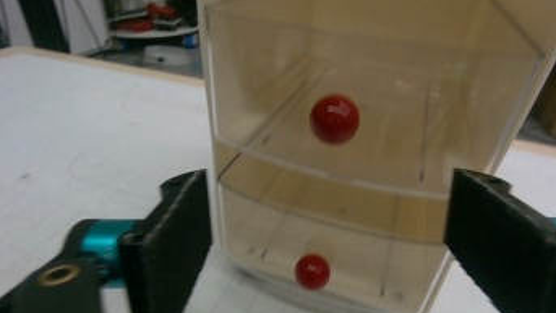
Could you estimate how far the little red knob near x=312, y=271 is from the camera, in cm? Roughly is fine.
17cm.

